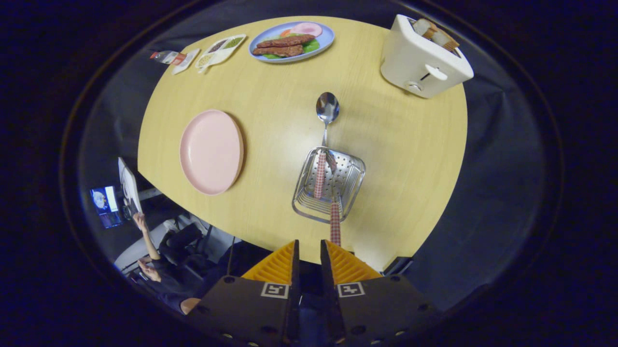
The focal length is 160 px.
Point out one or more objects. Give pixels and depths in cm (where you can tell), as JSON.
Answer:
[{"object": "holder", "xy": [355, 179]}, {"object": "yellow tabletop", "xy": [396, 144], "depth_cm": 27.0}, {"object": "divided tray", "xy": [220, 50]}, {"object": "white toaster", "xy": [424, 58]}, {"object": "person", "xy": [149, 260]}, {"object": "spoon", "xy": [327, 107]}]

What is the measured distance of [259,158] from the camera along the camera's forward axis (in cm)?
30.5

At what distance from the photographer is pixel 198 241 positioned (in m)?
1.432

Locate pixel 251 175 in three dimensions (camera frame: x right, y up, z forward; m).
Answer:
(-0.132, 0.002, 0.316)

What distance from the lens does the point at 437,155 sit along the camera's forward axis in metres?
0.261

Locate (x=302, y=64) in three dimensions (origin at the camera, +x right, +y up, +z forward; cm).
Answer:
(-2.2, 27.6, 24.9)

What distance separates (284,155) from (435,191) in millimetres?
352

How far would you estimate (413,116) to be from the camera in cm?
25.0

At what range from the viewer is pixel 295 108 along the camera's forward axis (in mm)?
275

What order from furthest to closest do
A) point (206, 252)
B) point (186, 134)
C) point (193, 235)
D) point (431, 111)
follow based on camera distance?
point (206, 252)
point (193, 235)
point (186, 134)
point (431, 111)

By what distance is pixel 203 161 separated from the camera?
0.316m

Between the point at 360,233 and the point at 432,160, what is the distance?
251 mm

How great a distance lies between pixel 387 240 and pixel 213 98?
0.599 meters

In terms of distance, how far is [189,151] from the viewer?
0.307m

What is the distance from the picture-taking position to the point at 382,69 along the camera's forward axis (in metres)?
0.208

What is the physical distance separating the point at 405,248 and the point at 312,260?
25.5cm

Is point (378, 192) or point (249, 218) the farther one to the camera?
point (249, 218)

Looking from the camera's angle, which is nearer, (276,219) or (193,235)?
(276,219)
